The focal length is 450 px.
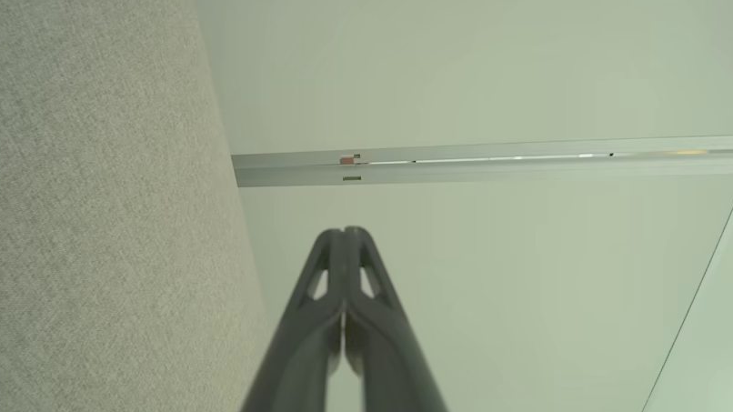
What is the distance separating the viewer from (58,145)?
198 mm

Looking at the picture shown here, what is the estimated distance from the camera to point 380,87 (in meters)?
0.744

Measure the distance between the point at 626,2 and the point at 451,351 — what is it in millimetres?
788

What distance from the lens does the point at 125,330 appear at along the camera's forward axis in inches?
9.72

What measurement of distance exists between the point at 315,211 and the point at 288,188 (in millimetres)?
71

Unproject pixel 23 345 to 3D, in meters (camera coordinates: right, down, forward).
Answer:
(-0.148, 0.060, 0.174)

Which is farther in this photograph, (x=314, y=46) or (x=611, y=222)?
(x=611, y=222)

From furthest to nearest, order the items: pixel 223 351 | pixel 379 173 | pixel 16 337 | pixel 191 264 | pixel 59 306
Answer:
pixel 379 173 > pixel 223 351 > pixel 191 264 > pixel 59 306 > pixel 16 337

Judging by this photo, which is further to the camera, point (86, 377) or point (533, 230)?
point (533, 230)

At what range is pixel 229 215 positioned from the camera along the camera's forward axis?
45.0 centimetres

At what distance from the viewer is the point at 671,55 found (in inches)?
27.25

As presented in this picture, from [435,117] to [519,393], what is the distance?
79.0cm

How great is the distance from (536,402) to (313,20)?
3.522 ft

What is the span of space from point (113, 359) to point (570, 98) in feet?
2.416

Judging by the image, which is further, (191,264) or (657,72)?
(657,72)

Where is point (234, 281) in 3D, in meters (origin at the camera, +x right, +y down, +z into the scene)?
(-0.137, 0.079, 0.448)

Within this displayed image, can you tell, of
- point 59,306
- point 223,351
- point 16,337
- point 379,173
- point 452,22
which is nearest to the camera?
point 16,337

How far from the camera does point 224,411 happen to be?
0.399 m

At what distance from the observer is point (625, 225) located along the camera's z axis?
2.846 feet

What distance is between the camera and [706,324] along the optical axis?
39.44 inches

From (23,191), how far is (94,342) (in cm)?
9.1

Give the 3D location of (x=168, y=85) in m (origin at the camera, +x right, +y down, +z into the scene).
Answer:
(-0.146, -0.090, 0.316)

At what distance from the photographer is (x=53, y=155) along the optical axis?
194 mm
